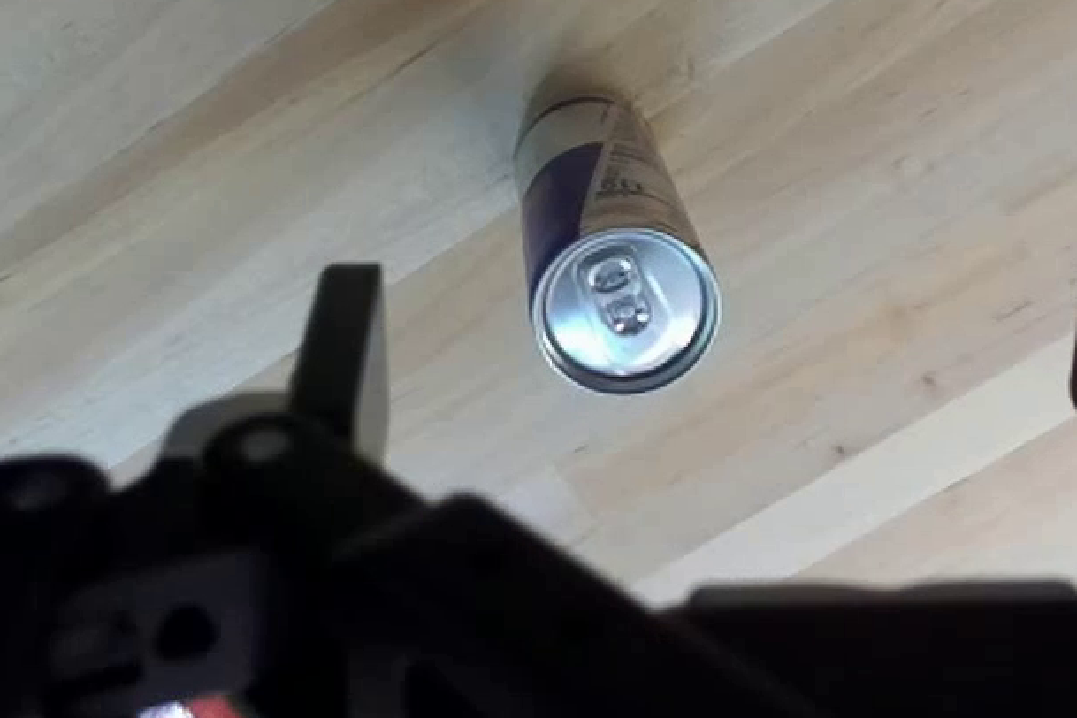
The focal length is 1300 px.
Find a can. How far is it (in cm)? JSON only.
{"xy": [612, 257], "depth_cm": 34.8}
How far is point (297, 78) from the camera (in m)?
0.46
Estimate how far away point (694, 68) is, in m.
0.46
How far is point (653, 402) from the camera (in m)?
0.50
